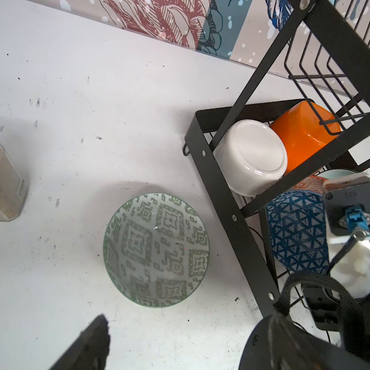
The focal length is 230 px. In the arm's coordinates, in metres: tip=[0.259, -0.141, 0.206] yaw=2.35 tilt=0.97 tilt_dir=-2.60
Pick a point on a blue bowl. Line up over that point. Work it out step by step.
Blue bowl: at (297, 235)
Going straight down, the gripper lands at: (130, 321)
Gap right in the image ≈ 0.198 m
Gap up in the image ≈ 0.091 m
Image right, in the arm's axes = (cos(yaw), sin(yaw)) = (cos(2.35), sin(2.35)) = (-0.703, 0.711)
Image up, in the arm's axes = (-sin(yaw), cos(yaw)) = (-0.711, -0.703)
Move = gap right * image right + gap up * image up = 0.198 * (-0.703, 0.711) + 0.091 * (-0.711, -0.703) = (-0.204, 0.077) m
New position = tip + move = (0.259, -0.141) + (-0.204, 0.077) = (0.055, -0.064) m
Length of the move = sqrt((-0.204)^2 + 0.077^2) = 0.218 m
Lined up before moving (within 0.02 m)? 0.218 >= 0.02, so no
